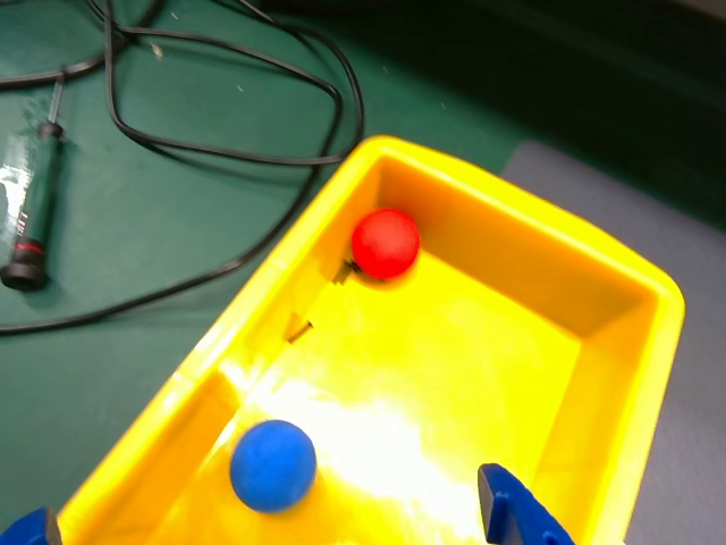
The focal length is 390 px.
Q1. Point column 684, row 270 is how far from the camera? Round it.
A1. About 0.23 metres

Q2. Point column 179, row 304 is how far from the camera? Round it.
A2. About 0.21 metres

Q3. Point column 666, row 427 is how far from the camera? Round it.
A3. About 0.19 metres

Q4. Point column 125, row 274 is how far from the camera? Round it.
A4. About 0.22 metres

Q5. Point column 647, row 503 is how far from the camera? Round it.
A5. About 0.17 metres

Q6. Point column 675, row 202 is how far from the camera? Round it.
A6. About 0.25 metres

